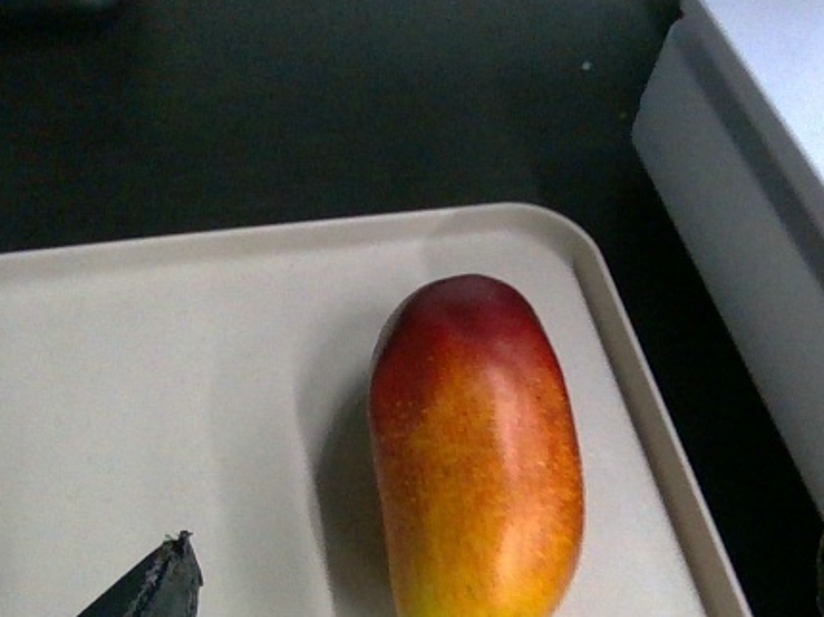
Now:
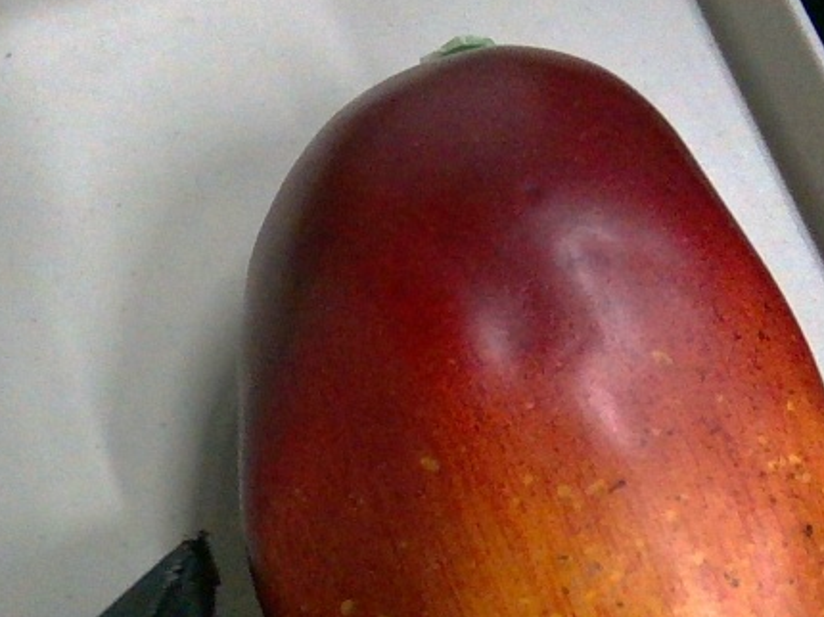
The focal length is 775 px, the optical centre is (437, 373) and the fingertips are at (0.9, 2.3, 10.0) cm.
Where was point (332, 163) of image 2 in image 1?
[415, 298]
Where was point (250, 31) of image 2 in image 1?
[388, 271]
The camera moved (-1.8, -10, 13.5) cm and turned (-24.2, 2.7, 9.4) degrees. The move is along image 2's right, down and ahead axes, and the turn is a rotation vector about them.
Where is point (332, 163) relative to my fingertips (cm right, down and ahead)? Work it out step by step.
Same point in image 1: (415, 298)
Lens distortion: small
With the camera's turn undone = (415, 298) rotated by (24.2, -2.7, -9.4) degrees = (329, -60)
Disparity in y = -60 - 163 = -223 px
Pixels from centre = -60 - 373 = -433 px
Depth = (focal length * move down - pixels from centre * move ahead) / disparity = (775 * (-10) - (-433) * 13.5) / (-223) = (-7750 - (-5845.5)) / (-223) = -1904.5 / (-223) = 8.5 cm
Right of the camera = (x - centre x) * depth / focal length = (332 - 437) * 8.5 / 775 = -1.2 cm
Down from the camera = (y - centre y) * depth / focal length = (163 - 373) * 8.5 / 775 = -2.3 cm
From the fingertips = (right, down, depth) - fingertips = (-1.2, -2.3, 8.5) - (0.9, 2.3, 10.0) = (-2.1, -4.6, -1.5) cm
If I closed now, would that point be between the fingertips? no
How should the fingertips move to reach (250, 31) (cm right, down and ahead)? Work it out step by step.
Same point in image 1: (388, 271)
Lens distortion: small
With the camera's turn undone = (388, 271) rotated by (24.2, -2.7, -9.4) degrees = (291, -90)
Disparity in y = -90 - 31 = -121 px
Pixels from centre = -90 - 373 = -463 px
Depth = (focal length * move down - pixels from centre * move ahead) / disparity = (775 * (-10) - (-463) * 13.5) / (-121) = (-7750 - (-6250.5)) / (-121) = -1499.5 / (-121) = 12.4 cm
Right of the camera = (x - centre x) * depth / focal length = (250 - 437) * 12.4 / 775 = -3.0 cm
Down from the camera = (y - centre y) * depth / focal length = (31 - 373) * 12.4 / 775 = -5.5 cm
From the fingertips = (right, down, depth) - fingertips = (-3.0, -5.5, 12.4) - (0.9, 2.3, 10.0) = (-3.9, -7.8, 2.4) cm
If I closed now, would that point be between the fingertips? no
